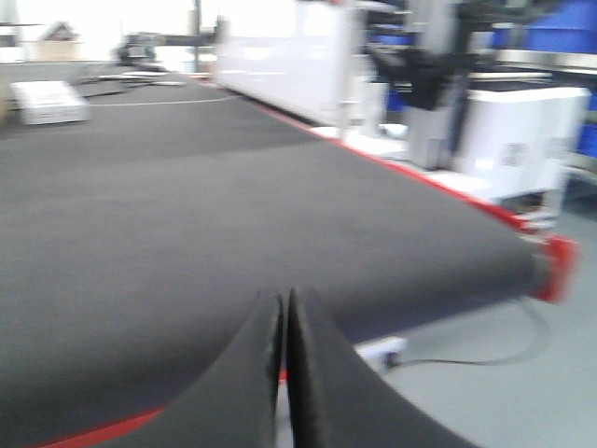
Prompt: What's the depth of the spot at pixel [215, 318] in this frame in inches? Leave out the unit.
Response: 17.9

Prompt: Give the depth of the white box at [51, 102] relative to the camera. Measure in inches. Leave out the unit.
Response: 49.4

Prompt: Say the depth of the spot at pixel [333, 240]. Measure in inches. Leave out the unit.
Response: 24.1

Prompt: Which one is deeper in the image, the spot at pixel [336, 250] or the spot at pixel [120, 145]?
Response: spot at pixel [120, 145]

Prompt: Order the spot at pixel [312, 287] and the spot at pixel [484, 362] by distance to the camera: which is closest?
Response: spot at pixel [312, 287]

Prompt: Not the pixel distance, the real one: how far is the spot at pixel [215, 318] from the white box at [51, 102] in inches? Leave out the unit.
Response: 41.5

Prompt: What is the distance between the camera and the spot at pixel [467, 268] in inches? Leave out the unit.
Response: 23.1

